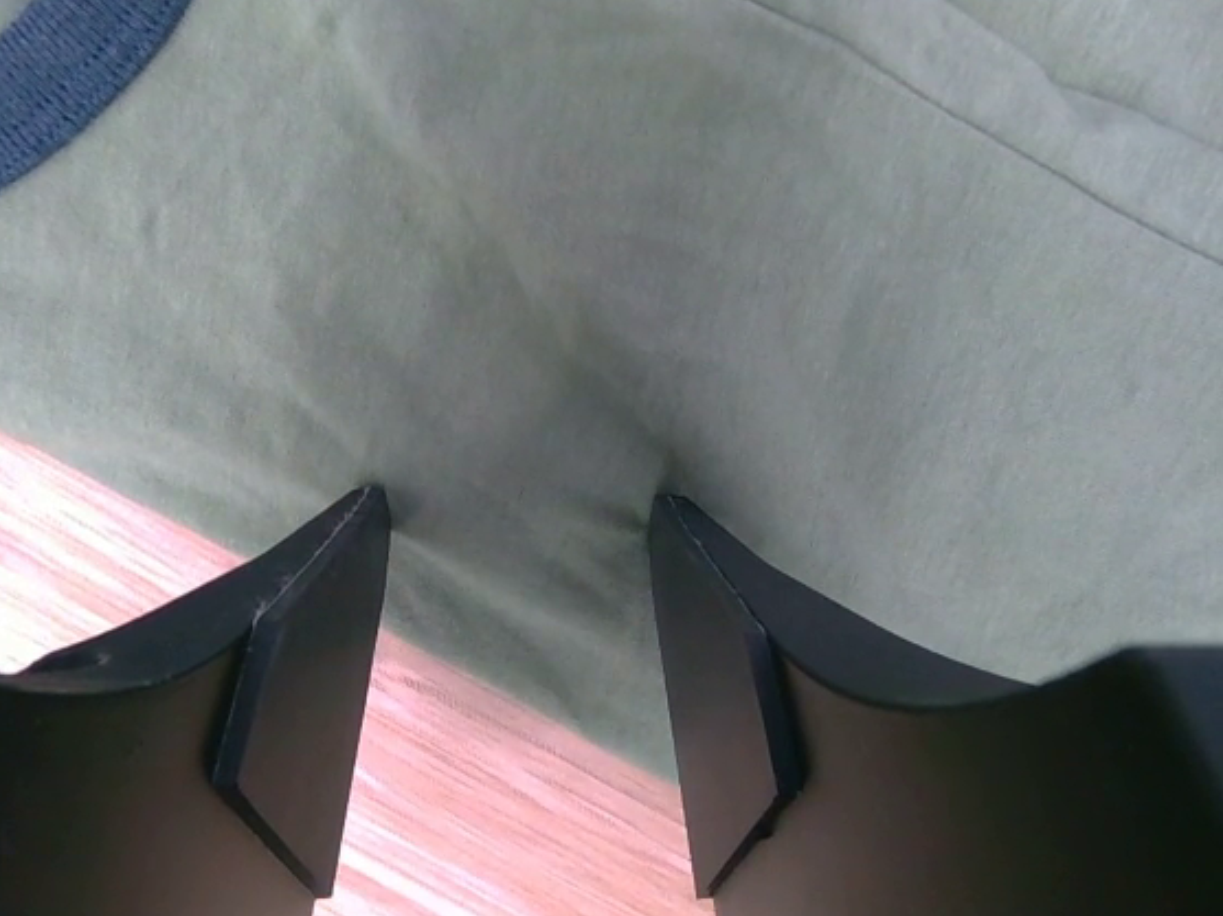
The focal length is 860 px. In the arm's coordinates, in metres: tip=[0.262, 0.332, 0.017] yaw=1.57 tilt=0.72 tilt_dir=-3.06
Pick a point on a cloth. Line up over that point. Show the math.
Cloth: at (532, 207)
Going straight down, the gripper lands at: (513, 512)
Error right in the picture ≈ 0.003 m
Error up in the picture ≈ 0.053 m
Picture right, in the arm's axes = (cos(yaw), sin(yaw)) = (cos(1.57), sin(1.57)) = (0.001, 1.000)
Picture up, in the arm's axes = (-sin(yaw), cos(yaw)) = (-1.000, 0.001)
Move = error right × picture right + error up × picture up = 0.003 × (0.001, 1.000) + 0.053 × (-1.000, 0.001) = (-0.053, 0.003) m
Goal = tip + move = (0.262, 0.332) + (-0.053, 0.003) = (0.209, 0.335) m
Distance to move = √((-0.053)² + 0.003²) = 0.053 m
Lined up to begin with (within 0.02 m)? 0.053 ≥ 0.02, so no
